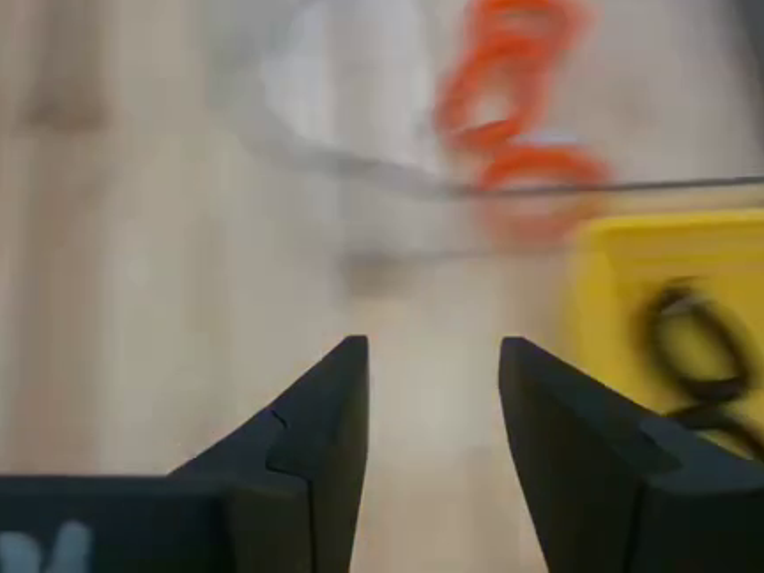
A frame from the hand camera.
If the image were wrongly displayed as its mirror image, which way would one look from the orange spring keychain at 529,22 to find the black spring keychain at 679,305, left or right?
left
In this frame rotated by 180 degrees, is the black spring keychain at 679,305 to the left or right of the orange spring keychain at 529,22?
left
